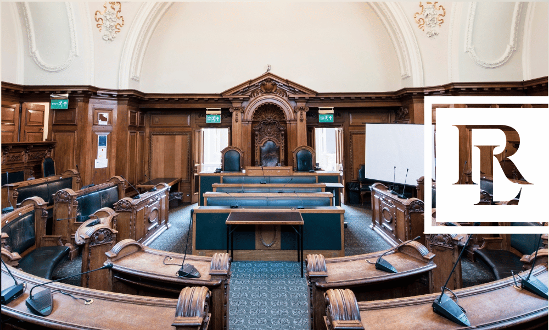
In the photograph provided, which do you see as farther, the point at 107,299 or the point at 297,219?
the point at 297,219

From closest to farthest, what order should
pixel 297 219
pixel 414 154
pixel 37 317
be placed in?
pixel 37 317 → pixel 297 219 → pixel 414 154

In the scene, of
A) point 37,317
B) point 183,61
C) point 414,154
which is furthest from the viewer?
point 183,61

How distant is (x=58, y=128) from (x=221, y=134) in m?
6.75

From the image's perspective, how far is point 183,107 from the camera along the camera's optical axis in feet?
29.1

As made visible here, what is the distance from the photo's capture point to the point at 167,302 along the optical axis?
72.4 inches

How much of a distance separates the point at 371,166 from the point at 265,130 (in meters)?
3.84

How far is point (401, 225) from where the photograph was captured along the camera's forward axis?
4.71 meters

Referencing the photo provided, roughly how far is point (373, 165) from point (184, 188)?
579 cm

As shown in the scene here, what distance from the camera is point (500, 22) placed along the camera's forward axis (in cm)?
712

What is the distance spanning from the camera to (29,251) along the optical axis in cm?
374

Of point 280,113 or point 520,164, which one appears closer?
point 520,164

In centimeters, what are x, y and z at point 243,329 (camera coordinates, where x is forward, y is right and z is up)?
(272, -29, -154)

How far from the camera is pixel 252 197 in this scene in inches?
197

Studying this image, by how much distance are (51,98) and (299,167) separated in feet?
21.4

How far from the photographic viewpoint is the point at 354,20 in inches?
347

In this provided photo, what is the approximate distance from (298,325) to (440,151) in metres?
2.06

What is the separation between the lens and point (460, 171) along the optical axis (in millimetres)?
7195

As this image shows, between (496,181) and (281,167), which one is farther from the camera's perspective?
(281,167)

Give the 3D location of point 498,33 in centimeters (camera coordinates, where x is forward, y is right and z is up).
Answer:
(721, 556, 324)

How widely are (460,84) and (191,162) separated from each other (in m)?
7.73

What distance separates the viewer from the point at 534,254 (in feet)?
7.29

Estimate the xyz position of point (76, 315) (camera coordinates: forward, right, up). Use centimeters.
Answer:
(171, -117, -88)
